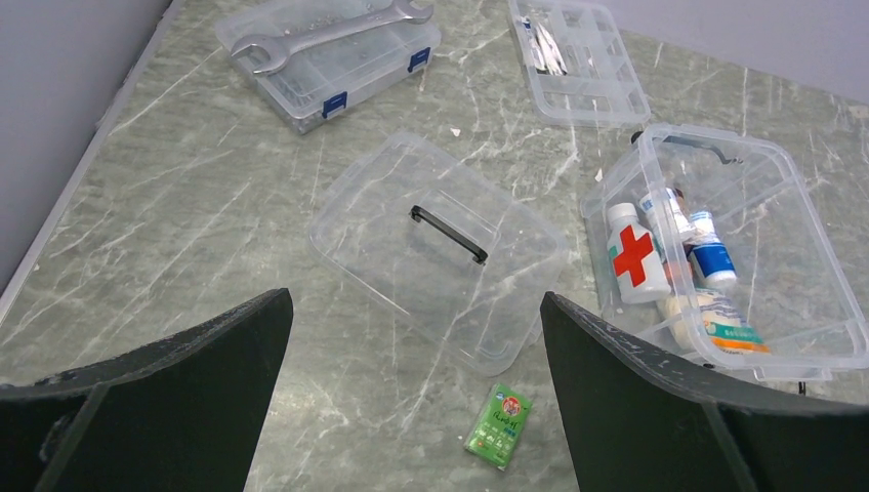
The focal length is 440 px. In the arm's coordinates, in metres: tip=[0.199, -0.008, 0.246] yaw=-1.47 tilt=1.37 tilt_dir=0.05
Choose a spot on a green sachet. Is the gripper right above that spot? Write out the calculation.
Green sachet: pixel (493, 436)
Spot straight below the gripper: (353, 401)
Gap right in the image: about 0.111 m
Gap up in the image: about -0.024 m
Image right, in the arm's axes = (cos(yaw), sin(yaw)) = (cos(-1.47), sin(-1.47)) = (0.101, -0.995)
Image up, in the arm's axes = (-sin(yaw), cos(yaw)) = (0.995, 0.101)
Move = gap right * image right + gap up * image up = 0.111 * (0.101, -0.995) + (-0.024) * (0.995, 0.101) = (-0.013, -0.113) m
New position = tip + move = (0.199, -0.008) + (-0.013, -0.113) = (0.186, -0.121) m
Length of the move = sqrt((-0.013)^2 + (-0.113)^2) = 0.114 m
Lined up (within 0.02 m)? 0.114 >= 0.02, so no
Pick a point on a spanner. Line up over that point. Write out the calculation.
Spanner: pixel (282, 46)
Spot straight below the gripper: (353, 401)
Gap right in the image: about -0.103 m
Gap up in the image: about 0.313 m
Image right, in the arm's axes = (cos(yaw), sin(yaw)) = (cos(-1.47), sin(-1.47)) = (0.101, -0.995)
Image up, in the arm's axes = (-sin(yaw), cos(yaw)) = (0.995, 0.101)
Move = gap right * image right + gap up * image up = -0.103 * (0.101, -0.995) + 0.313 * (0.995, 0.101) = (0.301, 0.134) m
New position = tip + move = (0.199, -0.008) + (0.301, 0.134) = (0.500, 0.126) m
Length of the move = sqrt(0.301^2 + 0.134^2) = 0.329 m
Lined up already (within 0.02 m)? 0.329 >= 0.02, so no
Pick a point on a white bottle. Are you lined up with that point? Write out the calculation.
White bottle: pixel (644, 286)
Spot straight below the gripper: (353, 401)
Gap right in the image: about 0.240 m
Gap up in the image: about 0.098 m
Image right, in the arm's axes = (cos(yaw), sin(yaw)) = (cos(-1.47), sin(-1.47)) = (0.101, -0.995)
Image up, in the arm's axes = (-sin(yaw), cos(yaw)) = (0.995, 0.101)
Move = gap right * image right + gap up * image up = 0.240 * (0.101, -0.995) + 0.098 * (0.995, 0.101) = (0.122, -0.229) m
New position = tip + move = (0.199, -0.008) + (0.122, -0.229) = (0.321, -0.237) m
Length of the move = sqrt(0.122^2 + (-0.229)^2) = 0.259 m
Lined up (within 0.02 m)? 0.259 >= 0.02, so no
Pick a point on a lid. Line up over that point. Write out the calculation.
Lid: pixel (474, 291)
Spot straight below the gripper: (353, 401)
Gap right in the image: about 0.105 m
Gap up in the image: about 0.104 m
Image right, in the arm's axes = (cos(yaw), sin(yaw)) = (cos(-1.47), sin(-1.47)) = (0.101, -0.995)
Image up, in the arm's axes = (-sin(yaw), cos(yaw)) = (0.995, 0.101)
Move = gap right * image right + gap up * image up = 0.105 * (0.101, -0.995) + 0.104 * (0.995, 0.101) = (0.114, -0.094) m
New position = tip + move = (0.199, -0.008) + (0.114, -0.094) = (0.313, -0.102) m
Length of the move = sqrt(0.114^2 + (-0.094)^2) = 0.148 m
Lined up already (within 0.02 m)? 0.148 >= 0.02, so no
